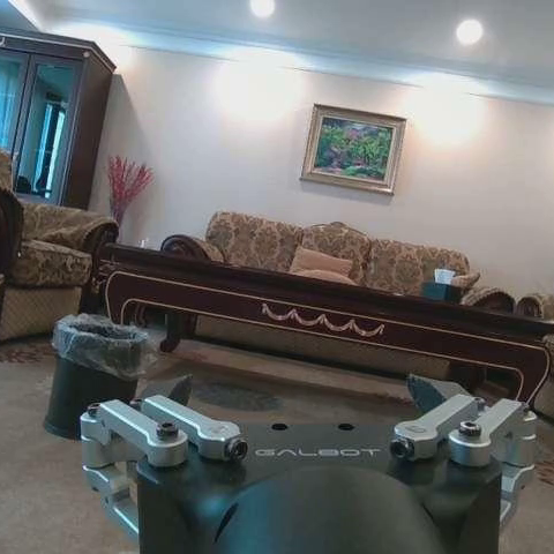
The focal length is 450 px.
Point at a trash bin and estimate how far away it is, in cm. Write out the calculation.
Position in the image: (104, 357)
Edge pixels: (54, 374), (136, 382)
Size in the image = √((136 − 54)² + (382 − 374)²) = 82 px
Physical size ≈ 20.4 cm
Distance from the camera = focal length × physical size / size in the image = 450 × 20.4 / 82 = 112.0 cm
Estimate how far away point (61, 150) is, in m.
3.610
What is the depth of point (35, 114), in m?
3.682
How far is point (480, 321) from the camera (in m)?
1.647
